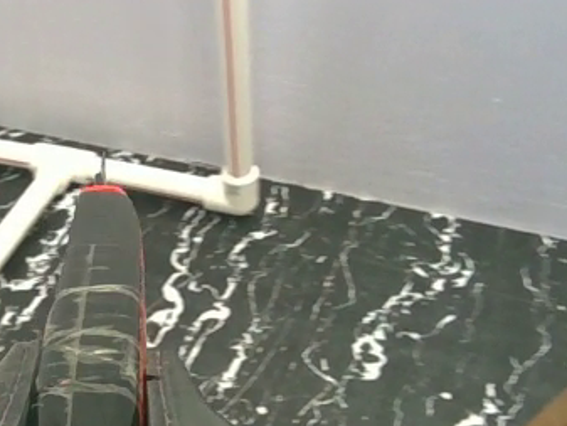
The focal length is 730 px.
Query: How far does the camera sit from the surface at column 207, row 174?
(A) 17.3 inches (B) 29.6 inches (C) 10.1 inches
Result: B
Query: Length of the straight line joining the surface at column 418, row 199 and the surface at column 529, row 26?
(A) 2.0 inches (B) 13.8 inches (C) 3.8 inches (D) 7.3 inches
Result: D
Query: What's the distance from my viewpoint to the surface at column 490, row 76?
(A) 65.2 inches (B) 24.5 inches (C) 15.0 inches (D) 40.0 inches
Result: B
Query: I'd like the distance from the camera to the surface at column 529, row 26.
(A) 23.2 inches (B) 11.0 inches
Result: A
Query: What is the distance between the camera and the surface at column 155, row 314?
(A) 44.6 inches (B) 13.1 inches (C) 24.1 inches (D) 7.1 inches
Result: C
